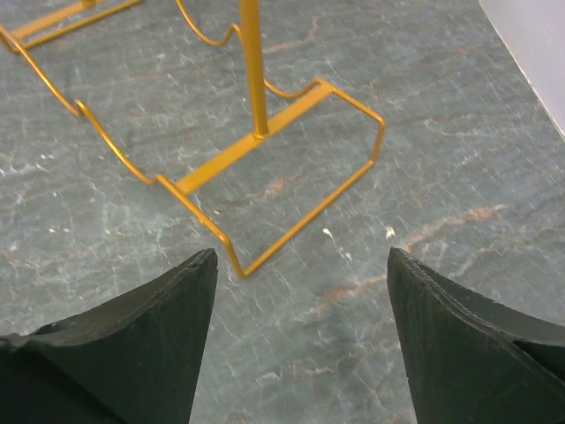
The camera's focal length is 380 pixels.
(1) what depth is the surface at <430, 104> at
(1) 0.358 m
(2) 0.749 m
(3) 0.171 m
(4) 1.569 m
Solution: 1
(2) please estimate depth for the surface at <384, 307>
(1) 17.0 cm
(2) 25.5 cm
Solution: 2
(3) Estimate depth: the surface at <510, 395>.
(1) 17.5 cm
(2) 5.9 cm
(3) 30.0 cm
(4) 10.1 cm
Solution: 2
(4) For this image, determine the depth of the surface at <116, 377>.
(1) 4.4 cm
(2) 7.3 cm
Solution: 2
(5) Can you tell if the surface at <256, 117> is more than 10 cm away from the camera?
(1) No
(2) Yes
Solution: 2
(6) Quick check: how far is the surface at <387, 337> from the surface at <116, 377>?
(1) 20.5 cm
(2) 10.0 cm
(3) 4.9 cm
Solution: 1
